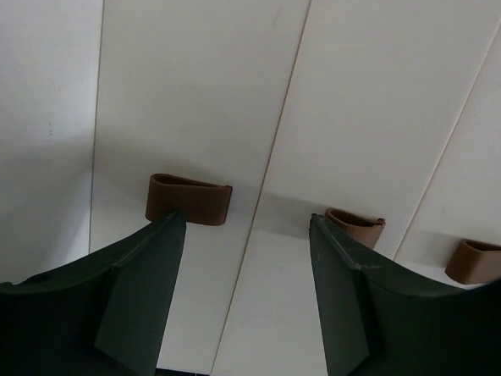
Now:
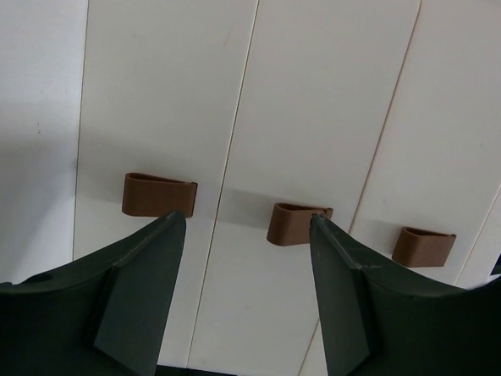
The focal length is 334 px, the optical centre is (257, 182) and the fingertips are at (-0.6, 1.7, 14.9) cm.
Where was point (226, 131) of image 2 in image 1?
[267, 131]
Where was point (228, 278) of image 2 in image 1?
[261, 287]
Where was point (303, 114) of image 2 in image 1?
[361, 112]
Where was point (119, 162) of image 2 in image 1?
[143, 164]
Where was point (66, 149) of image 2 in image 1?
[81, 153]
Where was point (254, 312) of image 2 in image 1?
[286, 322]
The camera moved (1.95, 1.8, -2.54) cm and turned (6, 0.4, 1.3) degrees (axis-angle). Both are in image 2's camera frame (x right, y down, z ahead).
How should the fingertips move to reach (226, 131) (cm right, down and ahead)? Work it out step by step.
Same point in image 1: (267, 131)
Lens distortion: small
With the camera's turn undone = (267, 131) rotated by (-6, -0.4, -1.3) degrees = (264, 166)
Shift in x = 264 - 226 = 38 px
Pixels from centre = 264 - 257 = 7 px
Depth = (focal length × move right - pixels from centre × move ahead) / shift = (334 × 1.95 - 7 × (-2.54)) / 38 = (651.3 - (-17.78)) / 38 = 669.08 / 38 = 17.6 cm
Right of the camera = (x - centre x) × depth / focal length = (226 - 257) × 17.6 / 334 = -1.6 cm
Down from the camera = (y - centre y) × depth / focal length = (131 - 182) × 17.6 / 334 = -2.7 cm
Offset = (right, down, depth) - fingertips = (-1.6, -2.7, 17.6) - (-0.6, 1.7, 14.9) = (-1.0, -4.4, 2.7) cm
Would closing now pinch that exact spot? no
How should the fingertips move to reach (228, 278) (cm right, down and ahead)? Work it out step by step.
Same point in image 1: (261, 287)
Lens distortion: small
With the camera's turn undone = (261, 287) rotated by (-6, -0.4, -1.3) degrees = (262, 327)
Shift in y = 327 - 278 = 49 px
Pixels from centre = 327 - 182 = 145 px
Depth = (focal length × move down - pixels from centre × move ahead) / shift = (334 × 1.8 - 145 × (-2.54)) / 49 = (601.2 - (-368.3)) / 49 = 969.5 / 49 = 19.8 cm
Right of the camera = (x - centre x) × depth / focal length = (228 - 257) × 19.8 / 334 = -1.7 cm
Down from the camera = (y - centre y) × depth / focal length = (278 - 182) × 19.8 / 334 = 5.7 cm
Offset = (right, down, depth) - fingertips = (-1.7, 5.7, 19.8) - (-0.6, 1.7, 14.9) = (-1.1, 4.0, 4.9) cm
Would closing now pinch that exact spot? no
